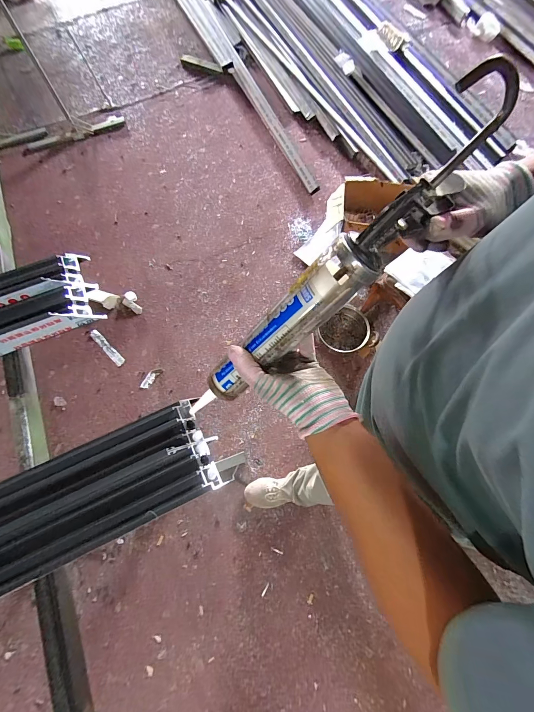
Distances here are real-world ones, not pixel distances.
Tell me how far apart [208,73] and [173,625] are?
9.764 ft

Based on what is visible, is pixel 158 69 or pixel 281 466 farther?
pixel 158 69

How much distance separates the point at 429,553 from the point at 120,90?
9.099 feet

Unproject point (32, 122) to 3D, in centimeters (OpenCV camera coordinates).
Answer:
(-144.9, -143.9, 195.9)

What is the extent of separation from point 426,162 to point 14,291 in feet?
6.858

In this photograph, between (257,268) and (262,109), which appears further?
(262,109)

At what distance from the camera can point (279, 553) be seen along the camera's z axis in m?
1.210

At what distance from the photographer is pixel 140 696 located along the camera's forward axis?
1.054 m

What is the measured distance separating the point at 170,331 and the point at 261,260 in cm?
58.9

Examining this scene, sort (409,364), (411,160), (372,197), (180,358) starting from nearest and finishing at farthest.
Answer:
(409,364), (180,358), (372,197), (411,160)

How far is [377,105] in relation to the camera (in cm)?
196.2

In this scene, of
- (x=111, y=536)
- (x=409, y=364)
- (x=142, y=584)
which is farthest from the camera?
(x=142, y=584)

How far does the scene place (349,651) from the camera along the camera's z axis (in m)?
1.114

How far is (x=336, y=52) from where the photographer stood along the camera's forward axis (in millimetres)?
2080

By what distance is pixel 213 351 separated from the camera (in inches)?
57.97

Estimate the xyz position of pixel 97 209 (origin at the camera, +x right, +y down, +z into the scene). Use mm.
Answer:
(-912, -790, 1707)

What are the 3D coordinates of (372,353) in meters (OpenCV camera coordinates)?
(0.481, -0.011, 1.445)

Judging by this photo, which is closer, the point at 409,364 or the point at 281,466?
the point at 409,364

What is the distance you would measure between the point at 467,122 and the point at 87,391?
8.432ft

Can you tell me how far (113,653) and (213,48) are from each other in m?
3.201

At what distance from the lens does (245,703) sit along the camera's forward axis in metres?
1.066

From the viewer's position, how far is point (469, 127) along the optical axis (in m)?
1.877

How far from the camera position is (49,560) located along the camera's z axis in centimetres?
40.7
